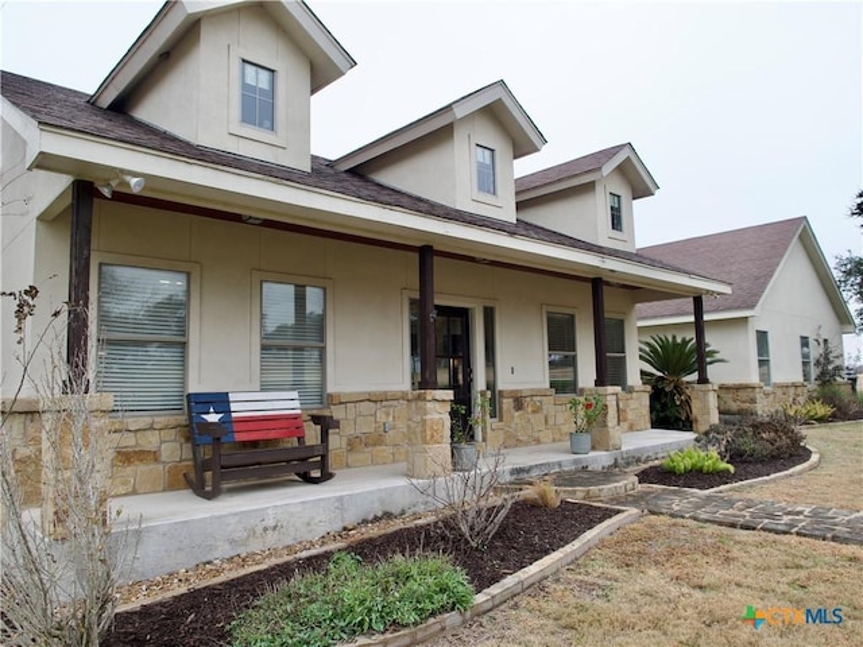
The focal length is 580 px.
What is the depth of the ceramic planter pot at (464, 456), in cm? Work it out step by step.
Edges: (464, 442), (464, 471)
True size ≈ 34.1 cm
Size in pixels = 471 - 442 = 29 px
Distance from the camera = focal length × true size / size in pixels = 580 × 34.1 / 29 = 682.0 cm
